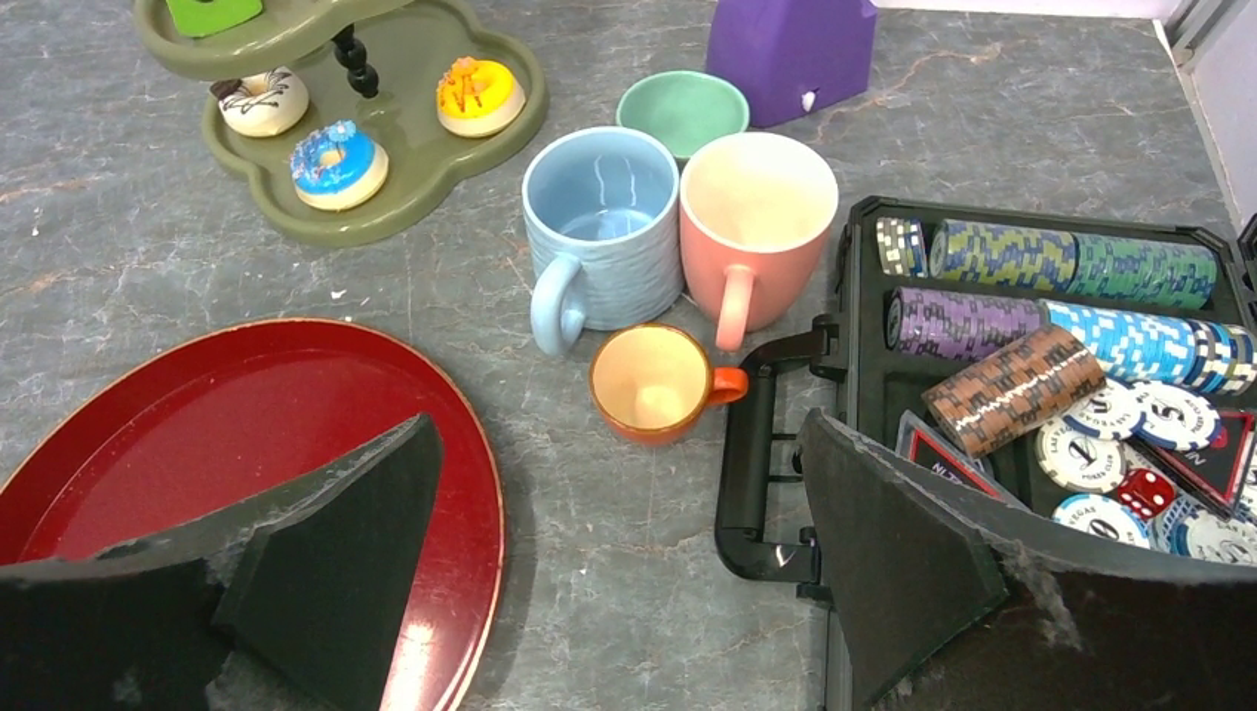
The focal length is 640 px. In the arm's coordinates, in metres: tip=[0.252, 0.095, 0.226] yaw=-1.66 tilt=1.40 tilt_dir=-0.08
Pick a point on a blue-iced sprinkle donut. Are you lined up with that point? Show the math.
Blue-iced sprinkle donut: at (338, 162)
Where the gripper would land if it went straight down: (650, 588)
Offset right in the image: about -0.221 m
Offset up in the image: about 0.291 m
Image right, in the arm's axes = (cos(yaw), sin(yaw)) = (cos(-1.66), sin(-1.66)) = (-0.089, -0.996)
Image up, in the arm's axes = (-sin(yaw), cos(yaw)) = (0.996, -0.089)
Move = offset right * image right + offset up * image up = -0.221 * (-0.089, -0.996) + 0.291 * (0.996, -0.089) = (0.310, 0.194) m
Goal = tip + move = (0.252, 0.095) + (0.310, 0.194) = (0.562, 0.289) m
Length of the move = sqrt(0.310^2 + 0.194^2) = 0.366 m
Lined up (within 0.02 m)? 0.366 >= 0.02, so no
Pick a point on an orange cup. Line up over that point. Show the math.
Orange cup: at (657, 381)
Where the gripper would land if it went straight down: (650, 588)
Offset right in the image: about 0.007 m
Offset up in the image: about 0.102 m
Image right, in the arm's axes = (cos(yaw), sin(yaw)) = (cos(-1.66), sin(-1.66)) = (-0.089, -0.996)
Image up, in the arm's axes = (-sin(yaw), cos(yaw)) = (0.996, -0.089)
Move = offset right * image right + offset up * image up = 0.007 * (-0.089, -0.996) + 0.102 * (0.996, -0.089) = (0.101, -0.016) m
Goal = tip + move = (0.252, 0.095) + (0.101, -0.016) = (0.353, 0.079) m
Length of the move = sqrt(0.101^2 + (-0.016)^2) = 0.102 m
Lined up before moving (within 0.02 m)? 0.102 >= 0.02, so no
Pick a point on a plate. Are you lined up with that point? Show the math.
Plate: at (269, 396)
Where the gripper would land if it went straight down: (650, 588)
Offset right in the image: about -0.241 m
Offset up in the image: about 0.118 m
Image right, in the arm's axes = (cos(yaw), sin(yaw)) = (cos(-1.66), sin(-1.66)) = (-0.089, -0.996)
Image up, in the arm's axes = (-sin(yaw), cos(yaw)) = (0.996, -0.089)
Move = offset right * image right + offset up * image up = -0.241 * (-0.089, -0.996) + 0.118 * (0.996, -0.089) = (0.139, 0.230) m
Goal = tip + move = (0.252, 0.095) + (0.139, 0.230) = (0.391, 0.325) m
Length of the move = sqrt(0.139^2 + 0.230^2) = 0.269 m
Lined up (within 0.02 m)? 0.269 >= 0.02, so no
